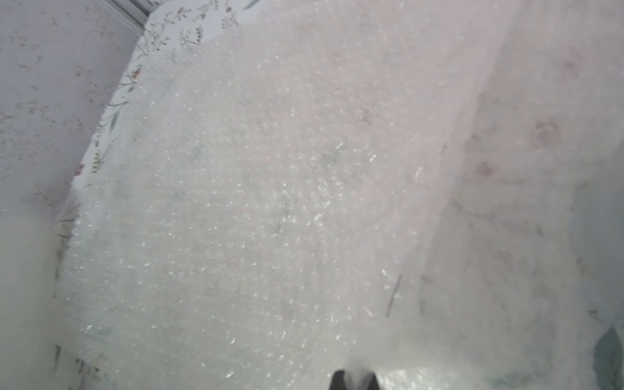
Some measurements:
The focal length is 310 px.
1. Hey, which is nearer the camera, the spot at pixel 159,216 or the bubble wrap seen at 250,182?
The bubble wrap seen at 250,182
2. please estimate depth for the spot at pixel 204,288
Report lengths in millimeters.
247 millimeters
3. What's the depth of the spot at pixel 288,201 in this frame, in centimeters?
23.1 centimeters
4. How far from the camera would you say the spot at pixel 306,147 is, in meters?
0.240 meters
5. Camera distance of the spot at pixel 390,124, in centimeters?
20.6 centimeters
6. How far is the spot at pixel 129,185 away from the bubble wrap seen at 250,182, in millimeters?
172 millimeters
